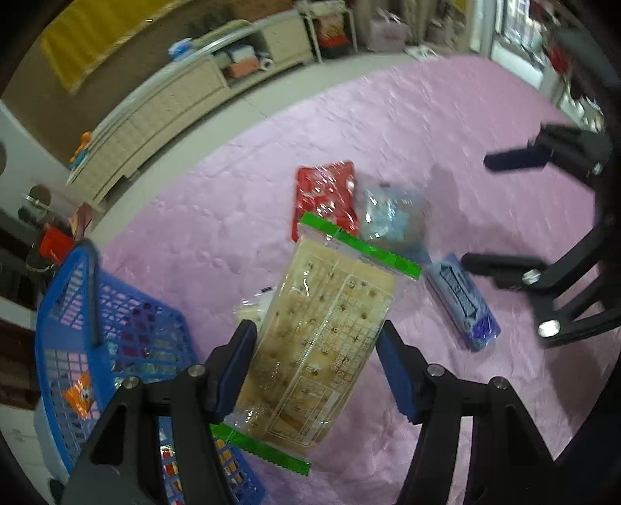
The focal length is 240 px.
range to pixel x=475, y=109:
0.188 metres
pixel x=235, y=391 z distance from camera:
0.075 metres
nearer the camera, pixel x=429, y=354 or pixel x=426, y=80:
Pixel x=429, y=354
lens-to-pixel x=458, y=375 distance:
0.136 metres
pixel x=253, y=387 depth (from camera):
0.101 metres
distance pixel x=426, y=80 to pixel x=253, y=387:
0.354 metres
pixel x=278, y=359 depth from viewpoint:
0.103 metres
